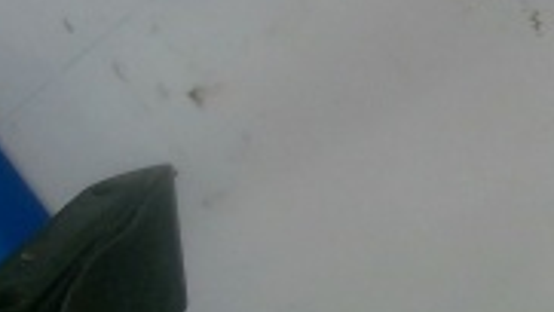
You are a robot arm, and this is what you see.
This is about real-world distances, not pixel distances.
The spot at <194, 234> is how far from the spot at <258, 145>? Roughly 4.6 cm.
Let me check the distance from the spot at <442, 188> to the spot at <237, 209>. Roughly 8.2 cm.
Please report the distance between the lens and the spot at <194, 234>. Roughly 27.7 cm.
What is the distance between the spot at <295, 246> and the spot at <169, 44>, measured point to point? Roughly 9.3 cm.
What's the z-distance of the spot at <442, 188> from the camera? Roughly 25.1 cm.
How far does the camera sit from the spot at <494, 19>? Roughly 23.7 cm.
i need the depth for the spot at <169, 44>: Roughly 26.7 cm.
